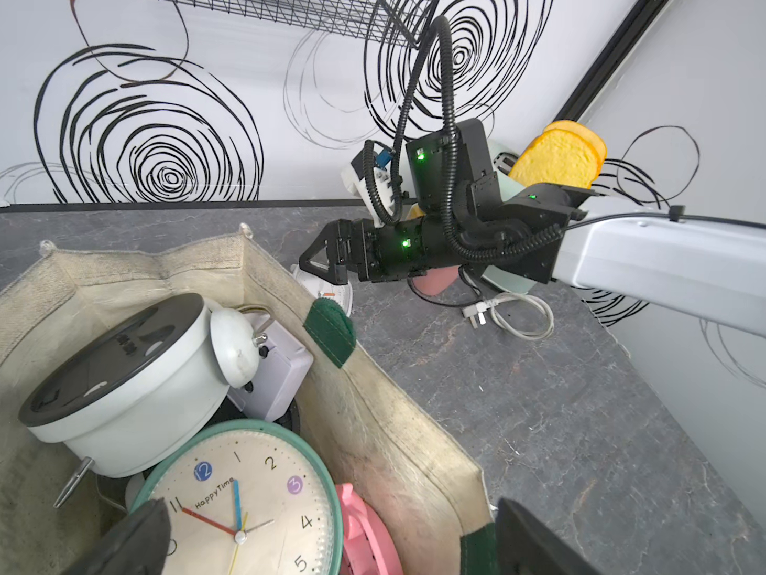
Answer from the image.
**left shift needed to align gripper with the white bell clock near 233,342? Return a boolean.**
true

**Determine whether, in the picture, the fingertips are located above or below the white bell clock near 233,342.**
below

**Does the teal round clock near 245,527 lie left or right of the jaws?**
left

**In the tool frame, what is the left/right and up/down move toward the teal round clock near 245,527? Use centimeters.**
left by 5.2 cm, down by 11.4 cm

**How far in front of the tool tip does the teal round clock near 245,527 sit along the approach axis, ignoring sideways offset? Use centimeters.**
7.1 cm

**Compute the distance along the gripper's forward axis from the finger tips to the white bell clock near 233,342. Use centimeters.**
11.9 cm

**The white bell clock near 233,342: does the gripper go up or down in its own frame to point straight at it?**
down

